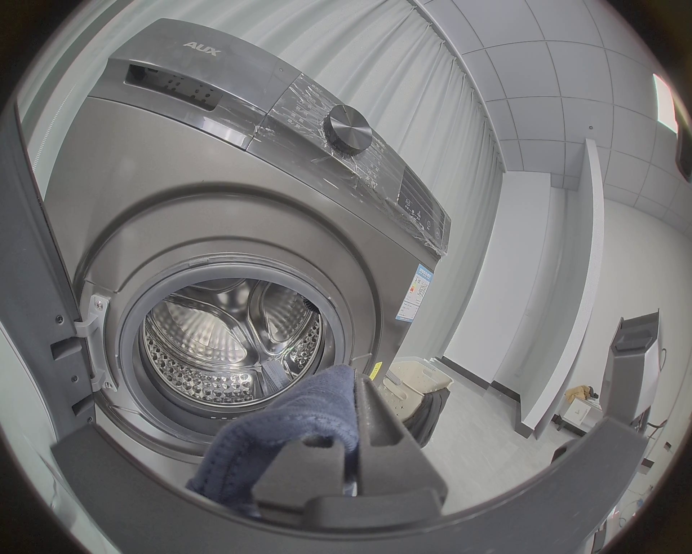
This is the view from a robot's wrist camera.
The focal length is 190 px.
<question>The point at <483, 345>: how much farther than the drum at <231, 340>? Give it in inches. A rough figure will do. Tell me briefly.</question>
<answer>Approximately 53 inches.</answer>
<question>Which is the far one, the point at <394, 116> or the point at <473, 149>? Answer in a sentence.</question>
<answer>It's the point at <473, 149>.</answer>
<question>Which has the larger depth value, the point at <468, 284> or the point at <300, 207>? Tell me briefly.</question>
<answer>Farther: the point at <468, 284></answer>
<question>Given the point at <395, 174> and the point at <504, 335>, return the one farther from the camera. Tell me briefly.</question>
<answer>Farther: the point at <504, 335></answer>
